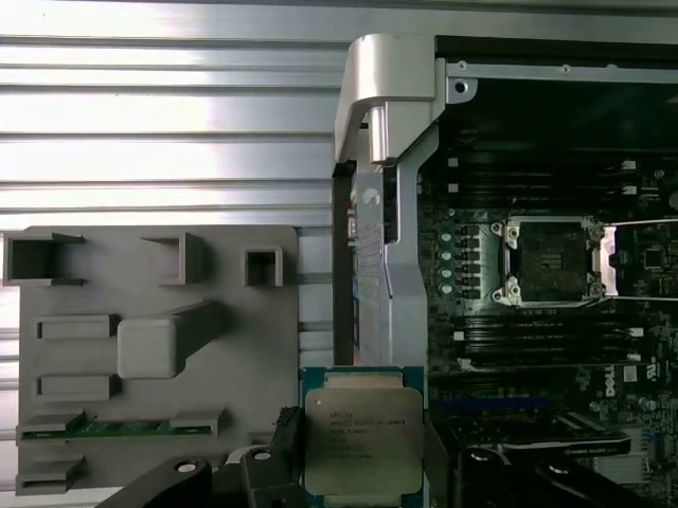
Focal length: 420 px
the point at column 461, row 119 depth (inches):
10
far object the point at column 366, row 251 vs the point at column 171, row 346:
point at column 366, row 251
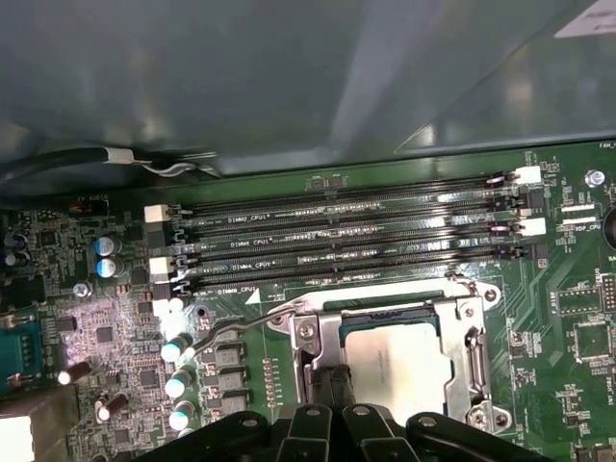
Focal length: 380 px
the point at column 195, row 106 depth (inches):
4
far object the point at column 365, row 192 vs the point at column 562, row 71:
point at column 365, row 192
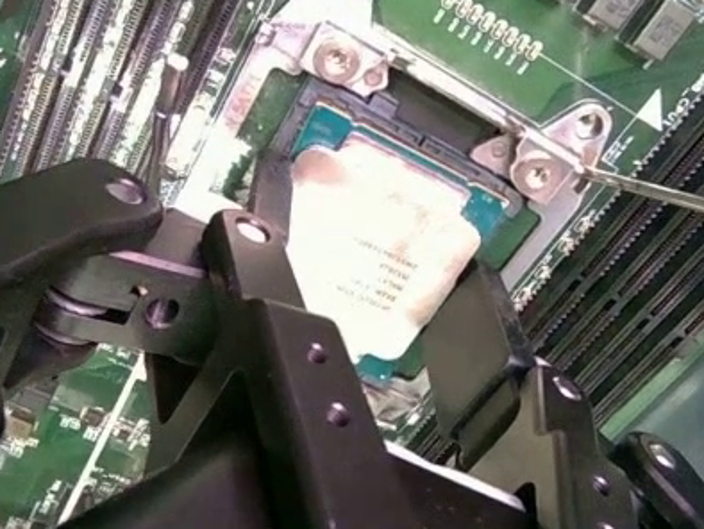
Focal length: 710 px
the point at column 367, row 118 depth (inches):
6
far object the point at column 585, row 320 vs the point at column 406, row 52:
point at column 585, row 320
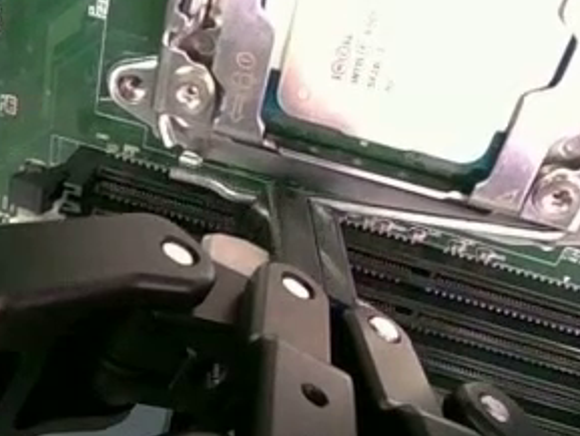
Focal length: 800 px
the point at column 544, row 77 depth (inches):
5
far object the point at column 273, row 260 vs the point at column 348, row 386:
point at column 273, row 260
